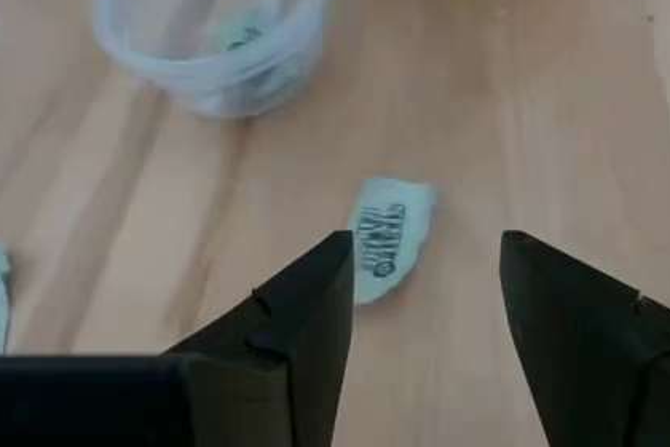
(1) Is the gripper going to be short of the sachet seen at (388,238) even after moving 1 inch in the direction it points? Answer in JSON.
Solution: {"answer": true}
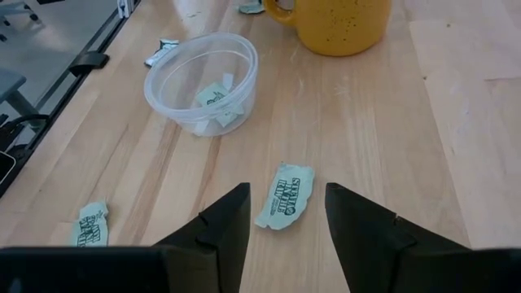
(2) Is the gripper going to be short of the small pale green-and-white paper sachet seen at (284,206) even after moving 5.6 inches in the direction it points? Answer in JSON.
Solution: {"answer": false}
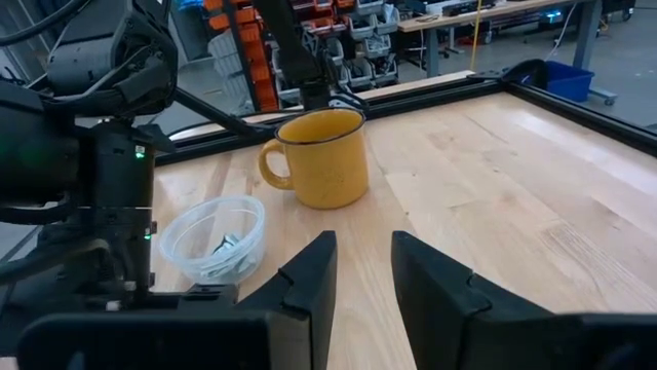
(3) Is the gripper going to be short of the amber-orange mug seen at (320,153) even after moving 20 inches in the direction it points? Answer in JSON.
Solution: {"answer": false}
